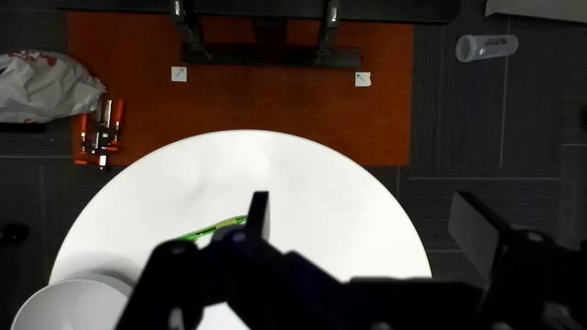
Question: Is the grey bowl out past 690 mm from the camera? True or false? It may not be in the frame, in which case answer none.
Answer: false

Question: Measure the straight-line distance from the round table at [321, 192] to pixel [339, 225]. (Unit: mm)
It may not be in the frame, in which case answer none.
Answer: roughly 60 mm

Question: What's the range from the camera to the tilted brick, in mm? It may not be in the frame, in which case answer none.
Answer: none

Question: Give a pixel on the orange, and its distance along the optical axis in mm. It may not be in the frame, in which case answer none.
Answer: none

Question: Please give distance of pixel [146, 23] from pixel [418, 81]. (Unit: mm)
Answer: roughly 991 mm

